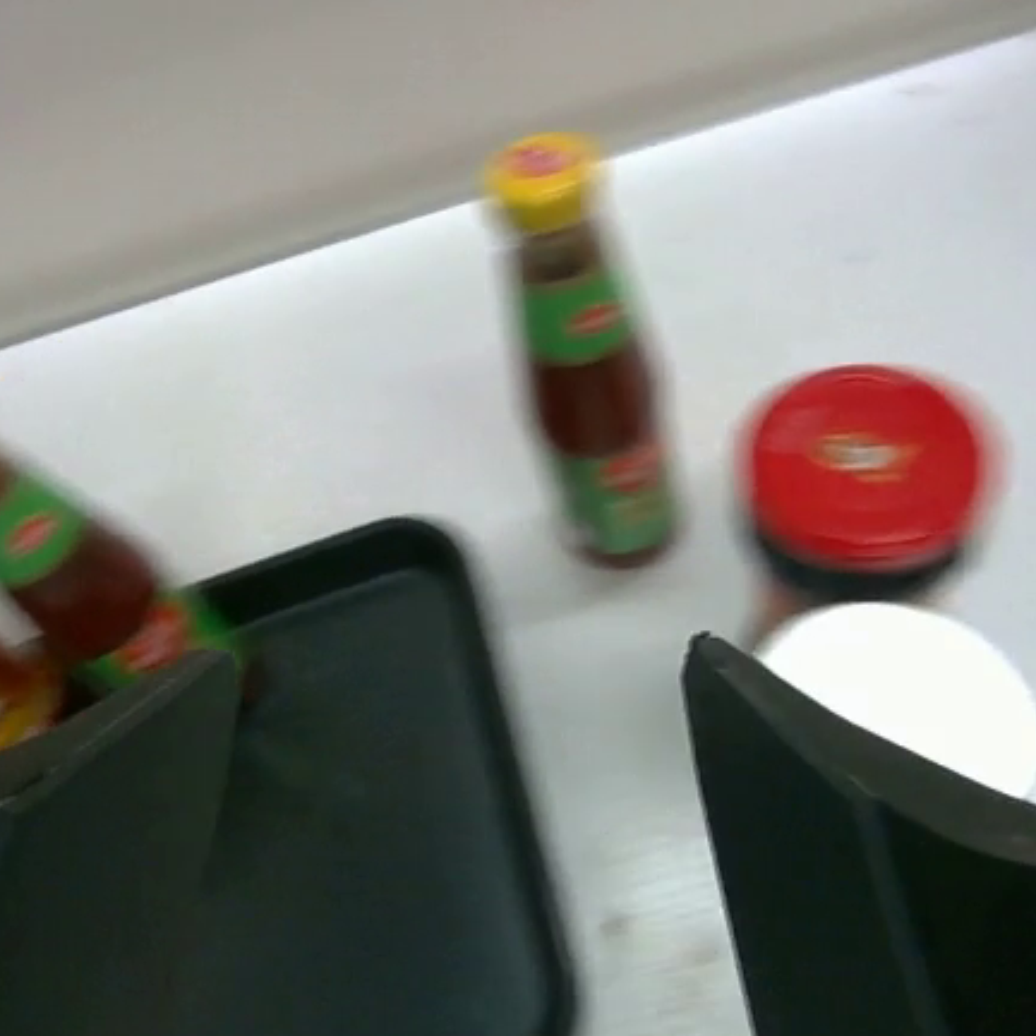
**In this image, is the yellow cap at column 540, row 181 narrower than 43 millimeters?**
Yes.

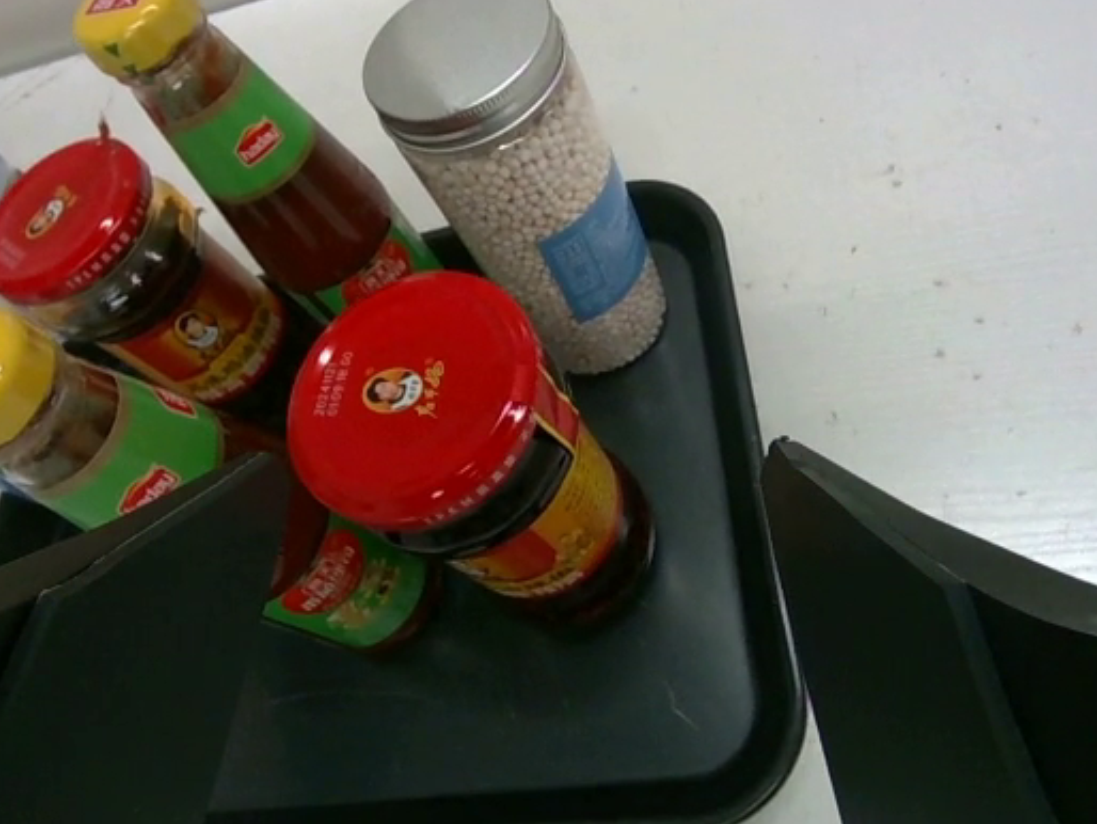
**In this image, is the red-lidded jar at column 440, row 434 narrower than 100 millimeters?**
Yes.

